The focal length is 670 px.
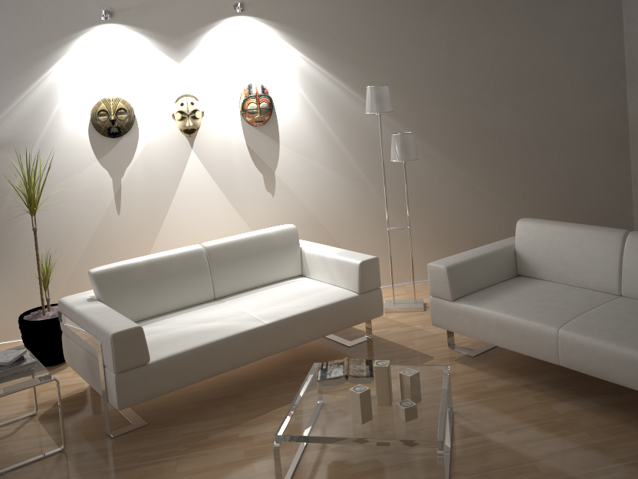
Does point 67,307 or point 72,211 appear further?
point 72,211

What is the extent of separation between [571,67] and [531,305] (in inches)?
110

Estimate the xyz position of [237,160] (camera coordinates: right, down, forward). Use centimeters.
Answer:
(-64, -61, 522)

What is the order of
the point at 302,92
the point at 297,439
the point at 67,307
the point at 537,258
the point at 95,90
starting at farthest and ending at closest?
the point at 302,92 > the point at 95,90 > the point at 537,258 > the point at 67,307 > the point at 297,439

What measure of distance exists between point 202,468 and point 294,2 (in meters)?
3.40

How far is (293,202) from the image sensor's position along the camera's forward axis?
5.38 m

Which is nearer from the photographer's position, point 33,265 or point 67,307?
point 67,307

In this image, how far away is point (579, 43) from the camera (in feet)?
18.5

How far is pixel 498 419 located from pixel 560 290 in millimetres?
941

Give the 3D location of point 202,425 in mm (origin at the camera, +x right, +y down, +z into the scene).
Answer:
(-600, 944, 3665)

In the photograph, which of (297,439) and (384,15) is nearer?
(297,439)

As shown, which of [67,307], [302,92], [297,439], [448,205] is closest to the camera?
[297,439]

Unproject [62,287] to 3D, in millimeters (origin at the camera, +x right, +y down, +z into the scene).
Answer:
(-1921, 350, 5142)

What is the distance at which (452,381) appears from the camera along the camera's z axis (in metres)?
3.92

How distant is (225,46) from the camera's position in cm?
502

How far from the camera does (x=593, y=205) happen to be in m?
5.96

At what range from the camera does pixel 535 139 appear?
18.8ft

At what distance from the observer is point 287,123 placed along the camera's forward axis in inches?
206

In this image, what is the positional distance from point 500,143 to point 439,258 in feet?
3.62

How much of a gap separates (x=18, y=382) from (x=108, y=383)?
0.42 meters

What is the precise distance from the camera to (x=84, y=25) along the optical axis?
4778mm

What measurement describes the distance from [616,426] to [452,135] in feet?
9.28

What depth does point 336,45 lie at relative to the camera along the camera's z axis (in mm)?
5198
